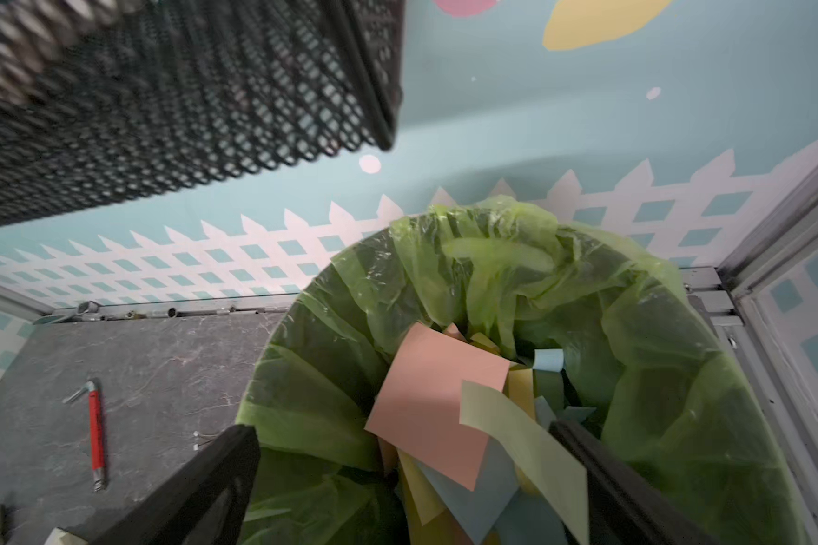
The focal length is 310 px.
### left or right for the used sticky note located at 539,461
right

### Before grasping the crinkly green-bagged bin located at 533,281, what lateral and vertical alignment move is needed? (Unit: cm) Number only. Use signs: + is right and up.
(7.3, 0.4)

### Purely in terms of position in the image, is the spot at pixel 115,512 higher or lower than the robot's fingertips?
lower

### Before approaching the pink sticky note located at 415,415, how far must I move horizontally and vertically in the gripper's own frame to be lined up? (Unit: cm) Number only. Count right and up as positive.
(0.8, -8.5)

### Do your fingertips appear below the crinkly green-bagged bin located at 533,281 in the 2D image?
yes

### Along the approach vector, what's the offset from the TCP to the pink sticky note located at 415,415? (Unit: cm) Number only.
8.3

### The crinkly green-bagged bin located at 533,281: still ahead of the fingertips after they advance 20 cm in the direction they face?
no

